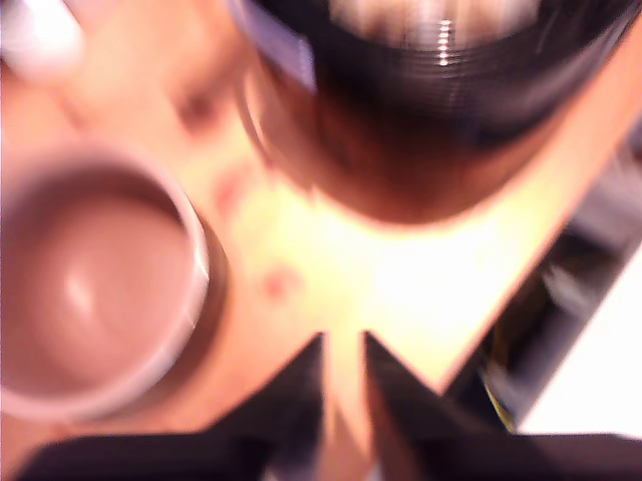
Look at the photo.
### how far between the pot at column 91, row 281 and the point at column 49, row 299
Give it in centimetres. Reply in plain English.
Around 3.3 cm, point to point.

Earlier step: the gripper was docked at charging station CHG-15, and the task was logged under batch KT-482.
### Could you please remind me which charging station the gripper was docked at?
Charging station CHG-15

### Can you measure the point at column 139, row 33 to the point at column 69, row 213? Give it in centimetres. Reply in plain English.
Roughly 22.0 cm.

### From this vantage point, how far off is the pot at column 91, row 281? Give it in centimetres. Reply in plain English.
Its depth is about 37.7 cm.

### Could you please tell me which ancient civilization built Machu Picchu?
The Inca civilization

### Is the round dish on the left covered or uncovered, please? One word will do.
Uncovered

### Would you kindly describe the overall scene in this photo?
A blurry close-up shows a warm-toned surface with a round pinkish bowl-like dish on the left and a shiny, dark-rimmed round container at the top. Dark gripper fingers reach in from the bottom edge. To the right, past the edge of the surface, there is a dark area and something bright white.

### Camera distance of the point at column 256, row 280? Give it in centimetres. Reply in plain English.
Estimated at 38.7 cm.

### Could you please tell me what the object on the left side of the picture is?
It is a round, pinkish-brown bowl or dish with a pale rim.

